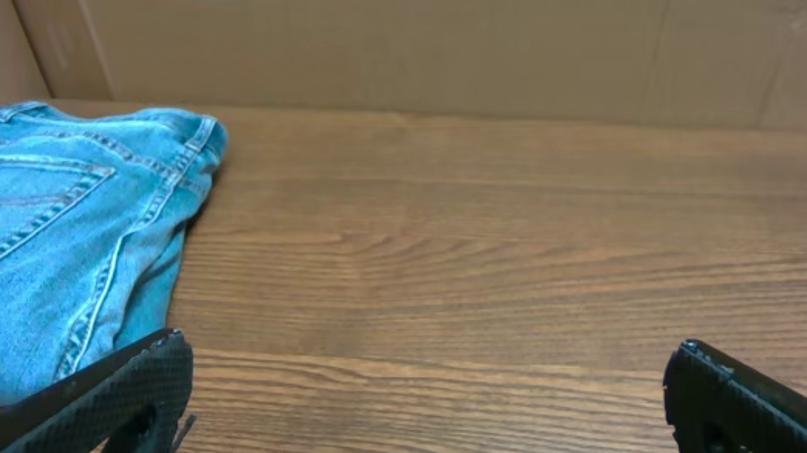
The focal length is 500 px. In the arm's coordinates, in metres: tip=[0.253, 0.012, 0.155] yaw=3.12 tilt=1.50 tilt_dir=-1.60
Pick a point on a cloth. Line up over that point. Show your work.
Cloth: at (71, 194)
Going straight down, the gripper lands: below the image
Offset right in the image ~ -0.242 m
Offset up in the image ~ 0.225 m
Image right, in the arm's axes = (cos(yaw), sin(yaw)) = (cos(3.12), sin(3.12)) = (-1.000, 0.022)
Image up, in the arm's axes = (-sin(yaw), cos(yaw)) = (-0.022, -1.000)
Move = offset right * image right + offset up * image up = -0.242 * (-1.000, 0.022) + 0.225 * (-0.022, -1.000) = (0.237, -0.230) m
New position = tip + move = (0.253, 0.012) + (0.237, -0.230) = (0.490, -0.218) m
Distance to move = sqrt(0.237**2 + (-0.230)**2) = 0.330 m
Lined up to begin with (within 0.02 m)? 0.330 >= 0.02, so no
